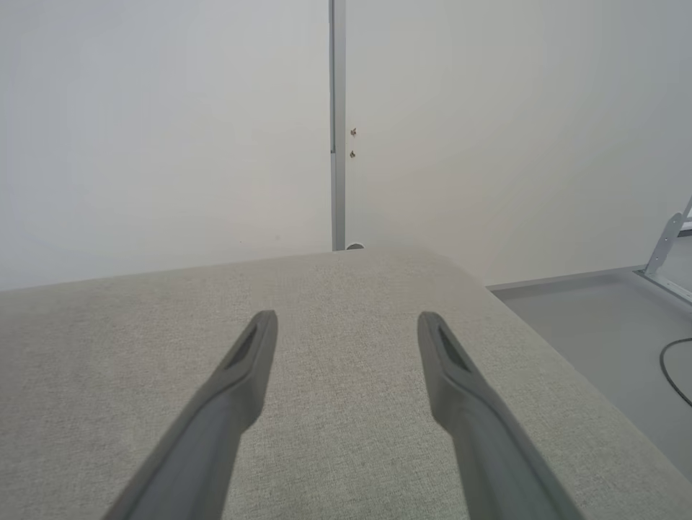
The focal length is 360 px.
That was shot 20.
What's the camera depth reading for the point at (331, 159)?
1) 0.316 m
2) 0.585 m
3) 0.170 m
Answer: 2)
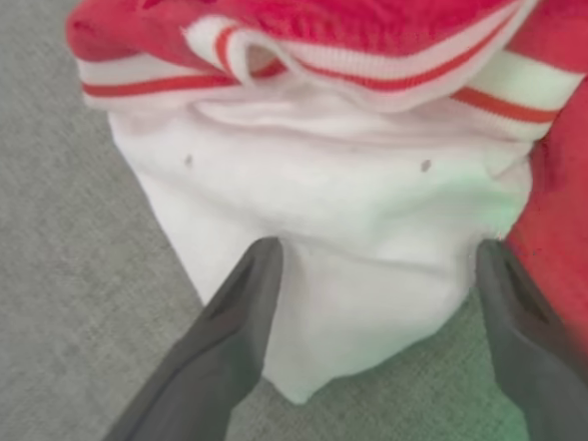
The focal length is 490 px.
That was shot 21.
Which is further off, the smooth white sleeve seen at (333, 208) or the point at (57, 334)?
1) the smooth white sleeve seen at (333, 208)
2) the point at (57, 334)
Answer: 2)
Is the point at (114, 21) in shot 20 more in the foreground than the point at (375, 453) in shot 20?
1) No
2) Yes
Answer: 1)
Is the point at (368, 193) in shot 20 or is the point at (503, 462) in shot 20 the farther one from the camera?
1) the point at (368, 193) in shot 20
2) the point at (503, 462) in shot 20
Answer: 1)
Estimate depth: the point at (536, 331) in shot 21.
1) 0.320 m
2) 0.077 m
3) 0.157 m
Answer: 2)
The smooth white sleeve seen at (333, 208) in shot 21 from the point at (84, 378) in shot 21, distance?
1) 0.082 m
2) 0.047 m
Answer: 1)
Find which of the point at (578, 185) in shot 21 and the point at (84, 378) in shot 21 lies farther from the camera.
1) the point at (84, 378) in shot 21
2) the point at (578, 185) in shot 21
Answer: 1)
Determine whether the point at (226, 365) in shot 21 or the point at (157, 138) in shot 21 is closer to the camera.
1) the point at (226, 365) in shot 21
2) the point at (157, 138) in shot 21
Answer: 1)
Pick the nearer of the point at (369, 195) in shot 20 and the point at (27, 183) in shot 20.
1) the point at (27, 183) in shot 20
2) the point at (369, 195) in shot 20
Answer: 1)
